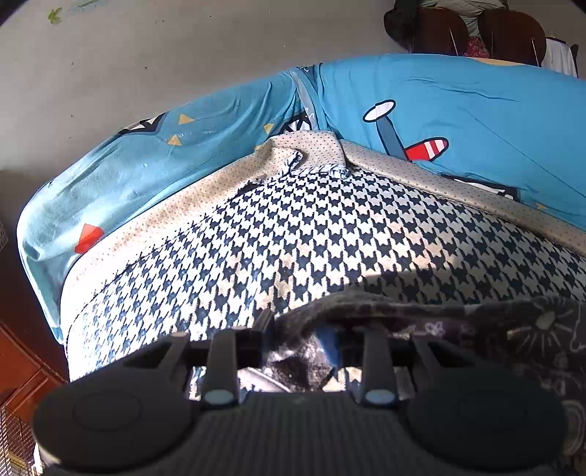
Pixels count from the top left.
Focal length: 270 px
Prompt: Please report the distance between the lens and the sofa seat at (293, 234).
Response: 29.9 cm.

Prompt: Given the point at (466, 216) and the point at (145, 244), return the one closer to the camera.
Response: The point at (466, 216).

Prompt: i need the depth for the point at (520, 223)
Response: 22.0 cm.

